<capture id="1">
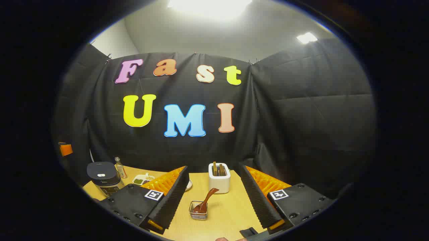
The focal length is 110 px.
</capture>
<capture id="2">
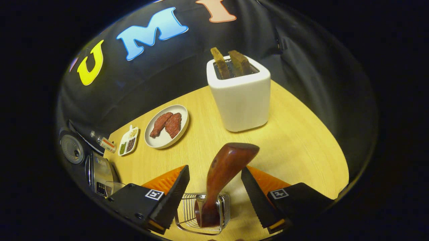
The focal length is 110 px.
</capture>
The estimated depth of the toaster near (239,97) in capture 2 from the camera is 189 millimetres.
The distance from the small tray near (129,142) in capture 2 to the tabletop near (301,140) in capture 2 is 681 millimetres.
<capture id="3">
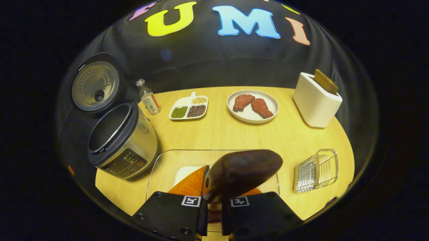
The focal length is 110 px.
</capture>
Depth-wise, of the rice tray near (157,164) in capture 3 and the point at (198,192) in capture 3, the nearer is the point at (198,192) in capture 3.
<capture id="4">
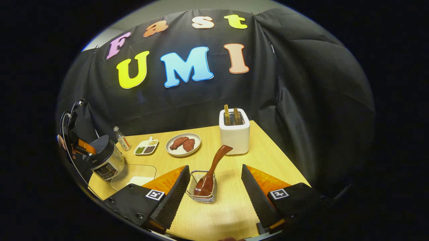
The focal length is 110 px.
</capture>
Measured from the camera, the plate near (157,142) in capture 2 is 345 millimetres away.
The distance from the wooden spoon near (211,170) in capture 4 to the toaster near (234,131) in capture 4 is 192 millimetres.
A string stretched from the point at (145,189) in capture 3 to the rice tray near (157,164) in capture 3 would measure 119 millimetres.
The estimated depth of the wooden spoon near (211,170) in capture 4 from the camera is 272 millimetres.
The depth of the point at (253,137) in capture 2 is 265 millimetres.
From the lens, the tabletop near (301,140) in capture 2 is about 208 millimetres away.
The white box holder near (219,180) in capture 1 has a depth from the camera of 516 millimetres.
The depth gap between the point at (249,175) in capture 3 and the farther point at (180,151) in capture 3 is 261 millimetres.
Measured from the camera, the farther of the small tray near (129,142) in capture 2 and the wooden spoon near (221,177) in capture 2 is the small tray.
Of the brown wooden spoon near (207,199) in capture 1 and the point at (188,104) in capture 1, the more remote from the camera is the point at (188,104) in capture 1.
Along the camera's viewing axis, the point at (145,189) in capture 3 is 211 millimetres out.
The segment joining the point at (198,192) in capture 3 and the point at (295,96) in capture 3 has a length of 550 millimetres.
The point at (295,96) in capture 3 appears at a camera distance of 387 millimetres.
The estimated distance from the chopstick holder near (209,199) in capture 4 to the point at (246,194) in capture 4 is 125 millimetres.
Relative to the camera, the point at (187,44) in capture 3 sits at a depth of 424 millimetres.
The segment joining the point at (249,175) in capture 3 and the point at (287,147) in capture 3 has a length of 307 millimetres.
